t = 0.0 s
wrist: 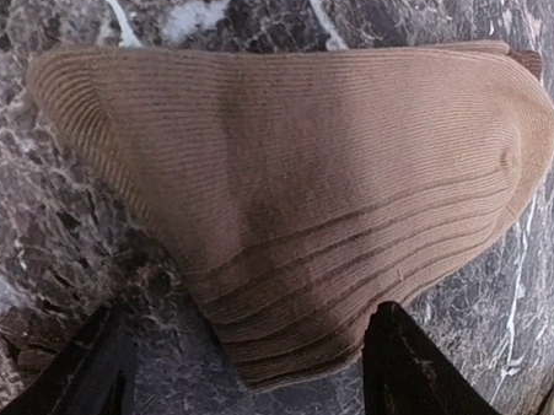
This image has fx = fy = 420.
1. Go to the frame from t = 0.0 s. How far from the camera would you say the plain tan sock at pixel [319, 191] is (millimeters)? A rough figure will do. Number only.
103
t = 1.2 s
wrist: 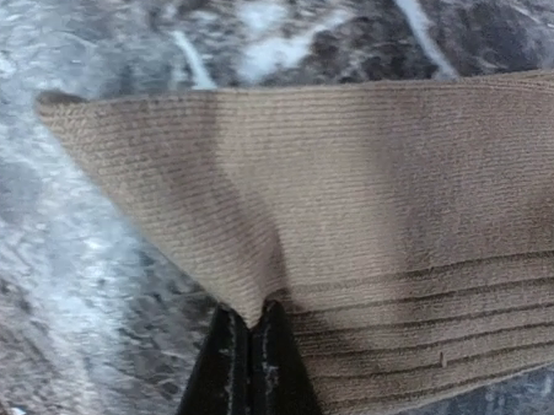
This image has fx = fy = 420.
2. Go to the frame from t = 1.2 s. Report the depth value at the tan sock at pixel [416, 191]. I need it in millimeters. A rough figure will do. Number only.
87
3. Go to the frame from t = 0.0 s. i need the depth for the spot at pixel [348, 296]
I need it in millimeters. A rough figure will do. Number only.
111
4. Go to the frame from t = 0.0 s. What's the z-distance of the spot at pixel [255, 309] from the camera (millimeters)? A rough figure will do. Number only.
102
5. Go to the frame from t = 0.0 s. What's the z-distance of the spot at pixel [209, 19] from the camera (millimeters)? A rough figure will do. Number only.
86
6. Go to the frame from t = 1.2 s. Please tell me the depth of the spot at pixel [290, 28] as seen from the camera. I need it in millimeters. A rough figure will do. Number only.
82
